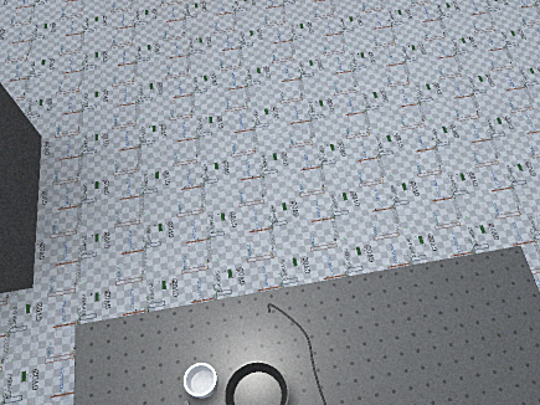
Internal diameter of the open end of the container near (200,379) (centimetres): 5.5 centimeters
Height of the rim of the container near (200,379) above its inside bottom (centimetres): 3.5 centimeters
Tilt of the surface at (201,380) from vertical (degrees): 89 deg
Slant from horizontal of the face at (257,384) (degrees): 0 deg
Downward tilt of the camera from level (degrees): 59 deg
